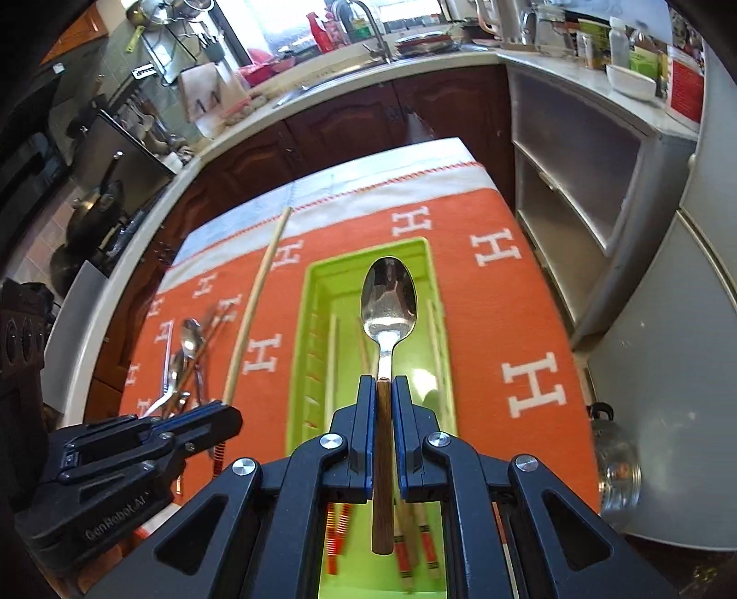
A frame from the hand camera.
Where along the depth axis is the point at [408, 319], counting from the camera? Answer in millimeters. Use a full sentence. Measured from the camera, the point at [408, 319] is 152 millimeters away.
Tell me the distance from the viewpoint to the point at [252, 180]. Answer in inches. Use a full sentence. Seen from the camera, the point at [252, 180] lies at a depth of 40.4 inches.
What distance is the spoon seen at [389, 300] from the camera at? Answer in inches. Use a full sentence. From the viewpoint of this photo, the spoon seen at [389, 300] is 6.1 inches away.
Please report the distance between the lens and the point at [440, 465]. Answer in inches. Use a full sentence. From where the picture was taken, the point at [440, 465] is about 2.9 inches away.
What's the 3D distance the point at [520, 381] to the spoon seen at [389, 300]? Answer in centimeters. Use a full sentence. The vector from the point at [520, 381] to the spoon seen at [389, 300] has a length of 15.3 centimeters.
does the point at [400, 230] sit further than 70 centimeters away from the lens no
